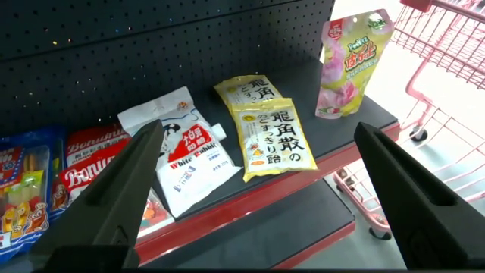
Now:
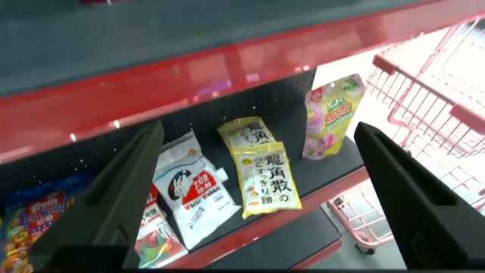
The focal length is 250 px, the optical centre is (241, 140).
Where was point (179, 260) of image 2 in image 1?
[163, 229]
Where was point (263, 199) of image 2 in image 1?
[269, 158]
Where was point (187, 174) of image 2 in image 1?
[175, 129]
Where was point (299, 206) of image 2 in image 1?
[314, 167]
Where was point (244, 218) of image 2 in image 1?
[245, 180]
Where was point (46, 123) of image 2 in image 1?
out of view
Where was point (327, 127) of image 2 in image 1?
[347, 74]
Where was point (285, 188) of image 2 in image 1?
[296, 146]
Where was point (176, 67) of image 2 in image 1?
out of view
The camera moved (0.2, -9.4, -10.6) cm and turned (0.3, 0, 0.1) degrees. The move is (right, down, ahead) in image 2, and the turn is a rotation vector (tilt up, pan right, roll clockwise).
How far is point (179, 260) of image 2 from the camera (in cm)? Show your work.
Same point in image 1: (163, 229)
Lens distortion: small
Corrected for the turn = (163, 229) rotated by (-0.3, 0, -0.1) degrees = (163, 231)
Parallax in y = 231 - 260 = -29 px
Pixels from centre = 231 - 140 = 91 px
Depth = (focal length · move down - pixels from centre · move ahead) / parallax = (250 · (-9.4) - 91 · (-10.6)) / (-29) = (-2350 - (-964.6)) / (-29) = -1385.4 / (-29) = 47.8 cm
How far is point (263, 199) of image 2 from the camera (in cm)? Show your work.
Same point in image 1: (269, 158)
Lens distortion: small
Corrected for the turn = (269, 158) rotated by (-0.3, 0, -0.1) degrees = (269, 159)
Parallax in y = 159 - 199 = -40 px
Pixels from centre = 159 - 140 = 19 px
Depth = (focal length · move down - pixels from centre · move ahead) / parallax = (250 · (-9.4) - 19 · (-10.6)) / (-40) = (-2350 - (-201.4)) / (-40) = -2148.6 / (-40) = 53.7 cm
